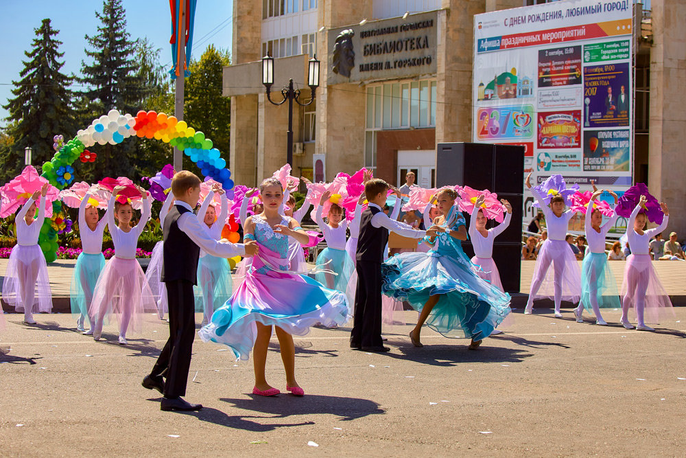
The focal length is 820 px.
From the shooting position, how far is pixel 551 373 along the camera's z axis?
820 cm

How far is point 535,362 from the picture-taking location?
8820 millimetres

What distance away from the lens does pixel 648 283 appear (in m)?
12.0

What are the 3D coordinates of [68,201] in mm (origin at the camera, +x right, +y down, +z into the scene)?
(-3838, -383, 11391)

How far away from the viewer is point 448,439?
5613 mm

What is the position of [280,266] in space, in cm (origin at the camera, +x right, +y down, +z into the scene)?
(-54, 33, 705)

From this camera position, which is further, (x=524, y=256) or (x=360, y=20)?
(x=360, y=20)

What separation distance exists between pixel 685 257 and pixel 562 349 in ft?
55.2

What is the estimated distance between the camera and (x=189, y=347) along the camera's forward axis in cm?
637

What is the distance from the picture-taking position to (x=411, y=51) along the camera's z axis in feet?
132

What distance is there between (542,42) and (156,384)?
30042 millimetres

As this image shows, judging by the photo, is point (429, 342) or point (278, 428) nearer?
point (278, 428)

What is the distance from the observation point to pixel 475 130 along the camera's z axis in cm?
3638

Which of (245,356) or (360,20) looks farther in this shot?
(360,20)

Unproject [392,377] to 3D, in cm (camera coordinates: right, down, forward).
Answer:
(48, 143, 784)

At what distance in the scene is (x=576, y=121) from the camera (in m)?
32.6

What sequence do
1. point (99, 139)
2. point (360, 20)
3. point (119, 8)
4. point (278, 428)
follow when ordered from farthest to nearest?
point (119, 8), point (360, 20), point (99, 139), point (278, 428)

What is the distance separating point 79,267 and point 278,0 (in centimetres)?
4367

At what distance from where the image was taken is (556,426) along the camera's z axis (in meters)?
6.02

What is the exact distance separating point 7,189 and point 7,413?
21.5 feet

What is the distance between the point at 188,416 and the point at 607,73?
2895 cm

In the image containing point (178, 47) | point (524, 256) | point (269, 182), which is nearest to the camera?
point (269, 182)

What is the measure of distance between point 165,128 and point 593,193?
6.86 meters
